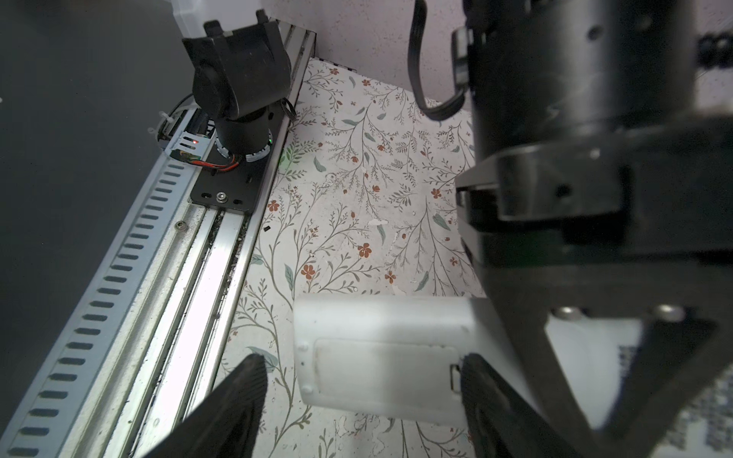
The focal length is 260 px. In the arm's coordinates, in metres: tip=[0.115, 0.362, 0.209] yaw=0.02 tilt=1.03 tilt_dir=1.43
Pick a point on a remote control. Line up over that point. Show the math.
Remote control: pixel (380, 356)
Where the gripper would land: (354, 370)
Error right in the image ≈ 0.009 m
Error up in the image ≈ 0.004 m
Image right, in the arm's axes = (cos(yaw), sin(yaw)) = (cos(0.02), sin(0.02)) = (1.000, 0.020)
Image up, in the arm's axes = (-sin(yaw), cos(yaw)) = (-0.020, 1.000)
Move = error right · image right + error up · image up = 0.009 · (1.000, 0.020) + 0.004 · (-0.020, 1.000) = (0.009, 0.004) m
Goal = tip + move = (0.115, 0.362) + (0.009, 0.004) = (0.124, 0.366) m
Length of the move = √(0.009² + 0.004²) = 0.010 m
Lined up to begin with (within 0.02 m)? 0.010 < 0.02, so yes
